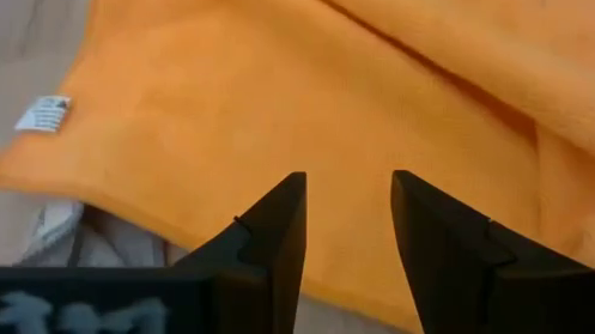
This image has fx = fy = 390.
The Euclidean distance from the gripper fingertips to the orange cloth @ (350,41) is 9 centimeters.
The axial distance from the jaws to the small sewn label is 9 centimeters.
The lateral correction needed for the small sewn label is to the left.
